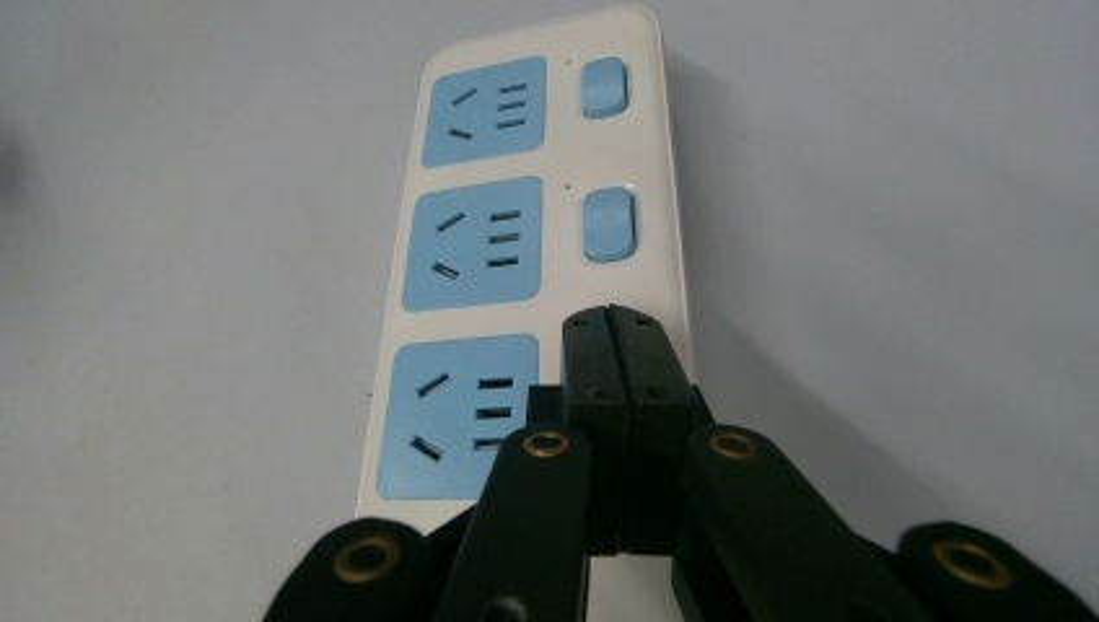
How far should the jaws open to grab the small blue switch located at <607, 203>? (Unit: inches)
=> Somewhere near 0.4 inches.
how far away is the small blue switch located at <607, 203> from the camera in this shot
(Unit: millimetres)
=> Its depth is about 129 millimetres.
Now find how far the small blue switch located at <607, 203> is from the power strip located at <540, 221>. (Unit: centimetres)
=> They're about 1.6 centimetres apart.
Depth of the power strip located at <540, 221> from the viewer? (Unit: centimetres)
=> 13.3 centimetres, roughly.
